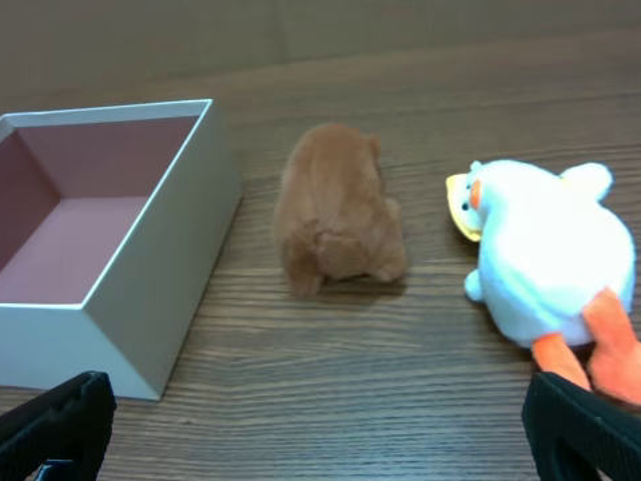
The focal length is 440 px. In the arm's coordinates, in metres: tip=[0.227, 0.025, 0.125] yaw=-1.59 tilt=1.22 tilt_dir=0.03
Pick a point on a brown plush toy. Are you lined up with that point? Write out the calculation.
Brown plush toy: at (338, 229)
Spot straight below the gripper: below the image
Offset right in the image ≈ 0.002 m
Offset up in the image ≈ 0.143 m
Image right, in the arm's axes = (cos(yaw), sin(yaw)) = (cos(-1.59), sin(-1.59)) = (-0.019, -1.000)
Image up, in the arm's axes = (-sin(yaw), cos(yaw)) = (1.000, -0.019)
Move = offset right × image right + offset up × image up = 0.002 × (-0.019, -1.000) + 0.143 × (1.000, -0.019) = (0.143, -0.005) m
New position = tip + move = (0.227, 0.025) + (0.143, -0.005) = (0.370, 0.020) m
Distance to move = √(0.143² + (-0.005)²) = 0.143 m
Lined up (within 0.02 m)? 0.143 ≥ 0.02, so no
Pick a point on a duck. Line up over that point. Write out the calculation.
Duck: at (549, 279)
Spot straight below the gripper: below the image
Offset right in the image ≈ 0.103 m
Offset up in the image ≈ 0.092 m
Image right, in the arm's axes = (cos(yaw), sin(yaw)) = (cos(-1.59), sin(-1.59)) = (-0.019, -1.000)
Image up, in the arm's axes = (-sin(yaw), cos(yaw)) = (1.000, -0.019)
Move = offset right × image right + offset up × image up = 0.103 × (-0.019, -1.000) + 0.092 × (1.000, -0.019) = (0.090, -0.105) m
New position = tip + move = (0.227, 0.025) + (0.090, -0.105) = (0.317, -0.080) m
Distance to move = √(0.090² + (-0.105)²) = 0.138 m
Lined up before moving (within 0.02 m)? 0.138 ≥ 0.02, so no
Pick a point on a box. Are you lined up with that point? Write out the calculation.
Box: at (59, 229)
Spot straight below the gripper: below the image
Offset right in the image ≈ -0.252 m
Offset up in the image ≈ 0.236 m
Image right, in the arm's axes = (cos(yaw), sin(yaw)) = (cos(-1.59), sin(-1.59)) = (-0.019, -1.000)
Image up, in the arm's axes = (-sin(yaw), cos(yaw)) = (1.000, -0.019)
Move = offset right × image right + offset up × image up = -0.252 × (-0.019, -1.000) + 0.236 × (1.000, -0.019) = (0.241, 0.248) m
New position = tip + move = (0.227, 0.025) + (0.241, 0.248) = (0.468, 0.273) m
Distance to move = √(0.241² + 0.248²) = 0.346 m
Lined up (within 0.02 m)? 0.346 ≥ 0.02, so no
